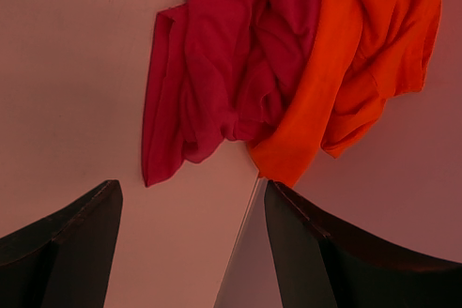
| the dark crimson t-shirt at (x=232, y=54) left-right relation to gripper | right |
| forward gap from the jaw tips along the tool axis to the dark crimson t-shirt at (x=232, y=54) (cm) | 18.1 |
